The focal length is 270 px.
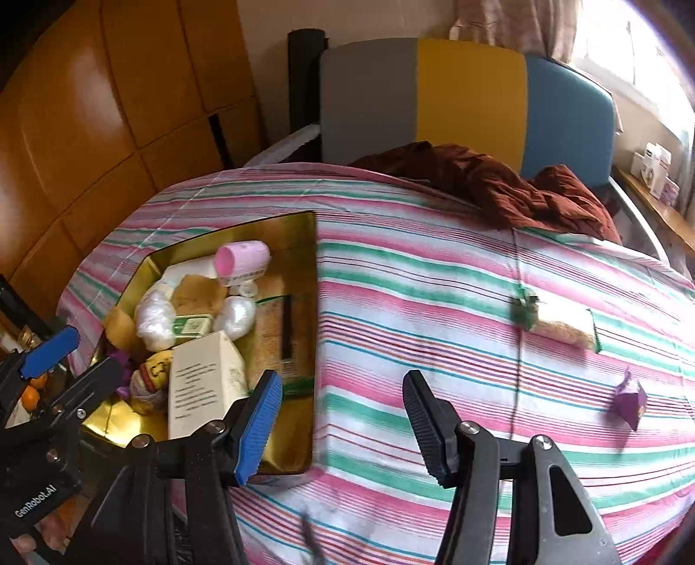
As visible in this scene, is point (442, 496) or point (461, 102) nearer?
point (442, 496)

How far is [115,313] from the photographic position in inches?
8.88

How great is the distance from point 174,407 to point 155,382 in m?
0.049

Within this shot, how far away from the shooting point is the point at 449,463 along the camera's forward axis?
6.4 centimetres

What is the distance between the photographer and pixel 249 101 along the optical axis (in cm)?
103.4

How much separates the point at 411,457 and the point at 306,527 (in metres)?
0.096

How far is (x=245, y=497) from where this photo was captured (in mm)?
159

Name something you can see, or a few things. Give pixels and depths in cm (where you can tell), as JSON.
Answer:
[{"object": "brown garment", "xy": [500, 187], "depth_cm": 30.2}, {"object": "tin", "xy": [311, 278]}, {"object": "purple wrapper", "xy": [630, 398]}, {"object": "green-edged snack packet", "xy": [560, 324], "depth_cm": 20.0}]

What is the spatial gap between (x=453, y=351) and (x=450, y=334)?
0.061ft

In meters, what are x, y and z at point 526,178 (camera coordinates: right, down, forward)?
(0.628, -0.424, 0.675)

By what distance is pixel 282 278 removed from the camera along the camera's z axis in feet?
1.025

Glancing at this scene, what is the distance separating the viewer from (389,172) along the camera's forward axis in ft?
1.588

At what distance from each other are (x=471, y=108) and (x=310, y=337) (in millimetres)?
887

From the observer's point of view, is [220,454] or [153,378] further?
[153,378]

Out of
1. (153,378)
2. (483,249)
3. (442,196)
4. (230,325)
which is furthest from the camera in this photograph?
(442,196)

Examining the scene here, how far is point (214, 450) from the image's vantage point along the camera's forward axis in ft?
0.213

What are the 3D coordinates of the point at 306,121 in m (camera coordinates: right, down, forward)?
(-0.147, -0.772, 0.940)

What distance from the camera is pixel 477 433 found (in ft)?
0.228
